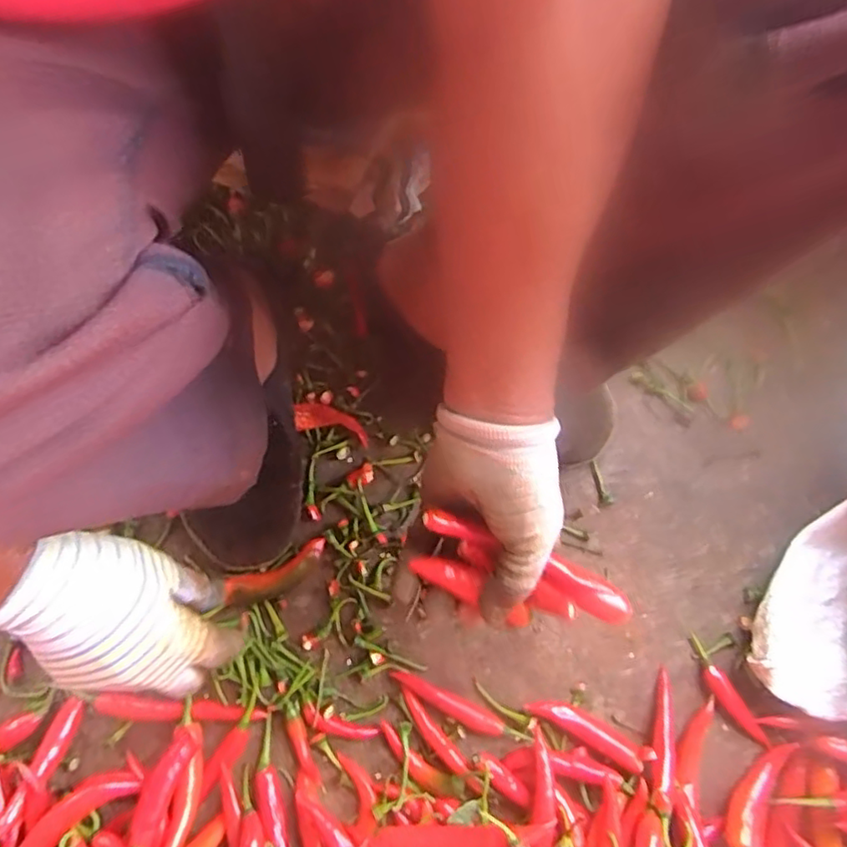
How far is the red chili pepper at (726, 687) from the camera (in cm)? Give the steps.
Opposite edges: (689, 638), (767, 747)
Real span ≈ 10.6 cm
Span in pixels = √((767 − 689)² + (747 − 638)²) = 134 px
Focal length ≈ 630 px
Depth = focal length × real span / span in pixels = 630 × 10.6 / 134 = 49.8 cm
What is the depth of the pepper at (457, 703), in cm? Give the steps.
Opposite edges: (391, 676), (507, 734)
Real span ≈ 10.0 cm
Span in pixels = √((507 − 391)² + (734 − 676)²) = 130 px
Depth = focal length × real span / span in pixels = 630 × 10.0 / 130 = 48.5 cm
